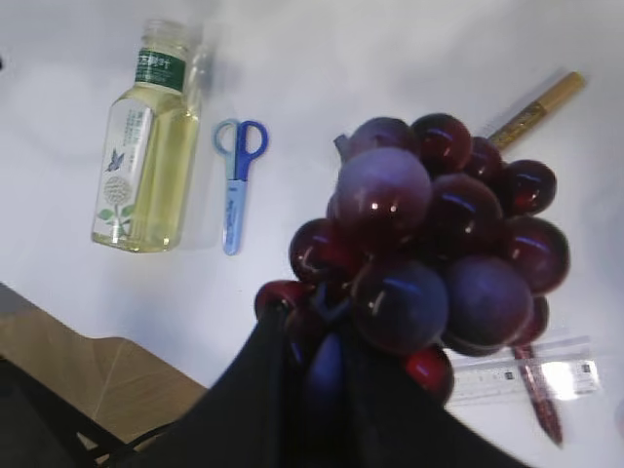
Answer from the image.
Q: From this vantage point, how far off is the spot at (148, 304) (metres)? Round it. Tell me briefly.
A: In camera coordinates, the spot at (148, 304) has a depth of 0.47 metres.
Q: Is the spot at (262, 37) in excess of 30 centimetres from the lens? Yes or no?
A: Yes
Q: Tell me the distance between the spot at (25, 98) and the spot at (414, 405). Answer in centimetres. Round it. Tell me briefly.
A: The spot at (414, 405) lies at a distance from the spot at (25, 98) of about 59 centimetres.
